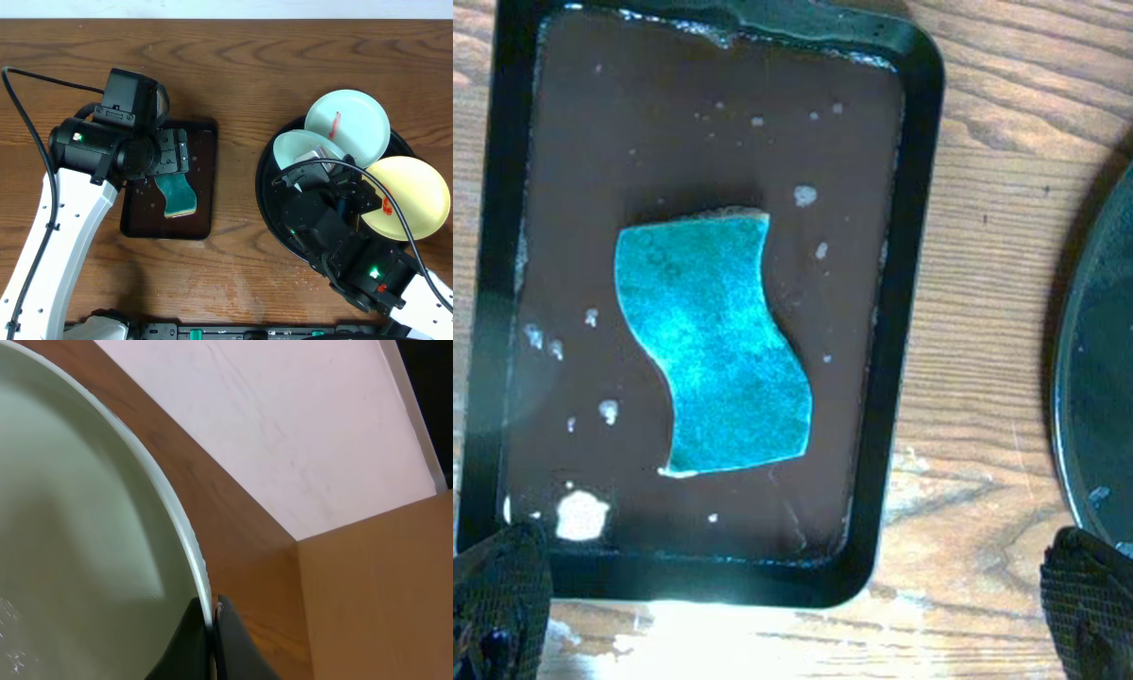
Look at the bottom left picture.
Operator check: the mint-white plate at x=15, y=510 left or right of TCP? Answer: Left.
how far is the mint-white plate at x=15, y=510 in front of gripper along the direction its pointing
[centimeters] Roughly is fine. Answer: Around 5 centimeters.
